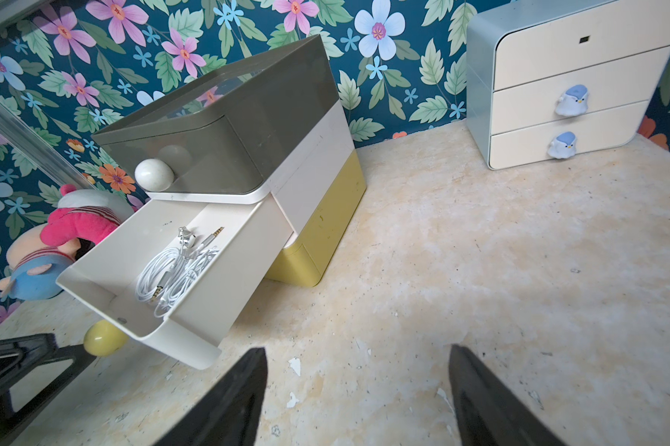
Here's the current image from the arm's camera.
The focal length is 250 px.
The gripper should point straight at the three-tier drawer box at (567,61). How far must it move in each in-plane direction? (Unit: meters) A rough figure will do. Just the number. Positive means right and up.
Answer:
[0.24, 0.11]
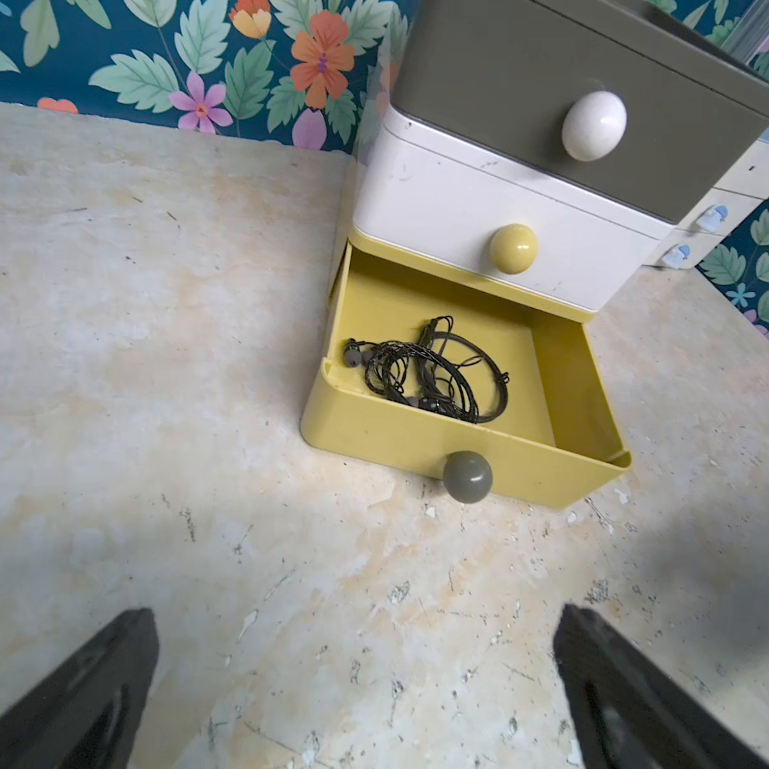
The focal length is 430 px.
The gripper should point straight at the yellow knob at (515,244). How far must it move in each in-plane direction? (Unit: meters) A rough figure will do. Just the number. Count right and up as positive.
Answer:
[0.09, 0.04]
